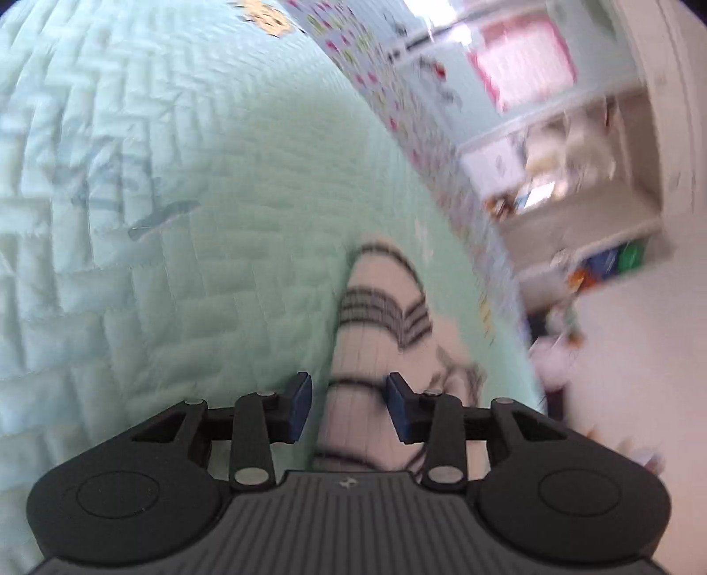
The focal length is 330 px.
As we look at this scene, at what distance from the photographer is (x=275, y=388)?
139mm

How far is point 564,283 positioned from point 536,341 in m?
0.928

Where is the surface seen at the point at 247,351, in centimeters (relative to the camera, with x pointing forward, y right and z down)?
(13.4, -4.2, 2.1)

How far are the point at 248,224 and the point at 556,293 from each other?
2682 mm

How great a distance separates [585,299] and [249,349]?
266.6 cm

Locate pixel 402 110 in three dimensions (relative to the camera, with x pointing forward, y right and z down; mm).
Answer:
(632, 122, -418)

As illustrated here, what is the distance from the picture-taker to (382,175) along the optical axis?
343 millimetres

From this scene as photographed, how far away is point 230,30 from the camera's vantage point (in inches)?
7.73

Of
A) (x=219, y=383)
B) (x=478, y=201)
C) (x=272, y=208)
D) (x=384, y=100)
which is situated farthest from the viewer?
(x=478, y=201)

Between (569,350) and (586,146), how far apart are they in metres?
1.868

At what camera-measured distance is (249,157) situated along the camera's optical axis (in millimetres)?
174

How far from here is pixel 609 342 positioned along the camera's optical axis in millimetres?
1726

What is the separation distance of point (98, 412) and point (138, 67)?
6.68 inches

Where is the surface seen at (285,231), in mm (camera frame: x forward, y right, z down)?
(180, -34, -39)

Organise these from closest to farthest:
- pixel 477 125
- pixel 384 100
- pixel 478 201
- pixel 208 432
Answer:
1. pixel 208 432
2. pixel 384 100
3. pixel 478 201
4. pixel 477 125

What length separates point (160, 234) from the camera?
115 millimetres

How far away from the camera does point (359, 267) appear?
0.204 m

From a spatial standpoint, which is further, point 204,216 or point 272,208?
point 272,208

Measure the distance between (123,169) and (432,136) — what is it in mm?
873

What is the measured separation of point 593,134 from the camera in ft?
6.501

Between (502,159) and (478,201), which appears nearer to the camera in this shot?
(478,201)

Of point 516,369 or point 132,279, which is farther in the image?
point 516,369

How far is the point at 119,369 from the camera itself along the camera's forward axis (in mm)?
87
